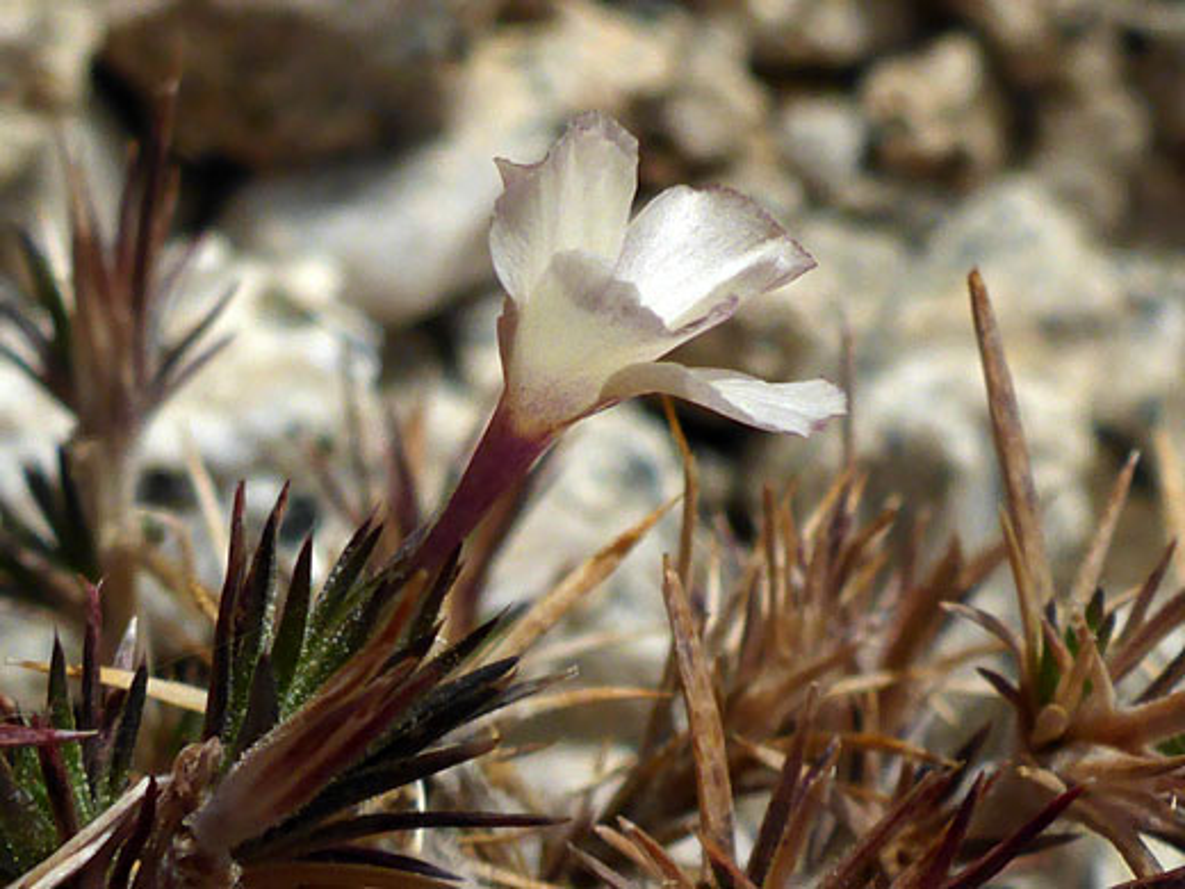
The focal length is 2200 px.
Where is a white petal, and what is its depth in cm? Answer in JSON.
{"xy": [734, 395], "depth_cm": 8.5}
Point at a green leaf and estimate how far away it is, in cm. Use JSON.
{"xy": [292, 621], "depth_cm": 8.9}
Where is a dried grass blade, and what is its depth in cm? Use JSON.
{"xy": [1012, 447], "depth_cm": 10.3}
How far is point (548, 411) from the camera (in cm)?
8.8
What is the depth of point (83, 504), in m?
0.131
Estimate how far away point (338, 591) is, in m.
0.091
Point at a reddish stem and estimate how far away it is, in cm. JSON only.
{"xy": [479, 488], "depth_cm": 9.0}
